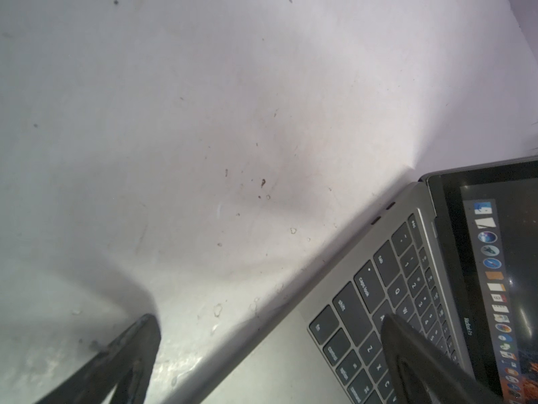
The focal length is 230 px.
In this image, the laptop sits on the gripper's right.
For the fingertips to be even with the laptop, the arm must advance 66 millimetres.
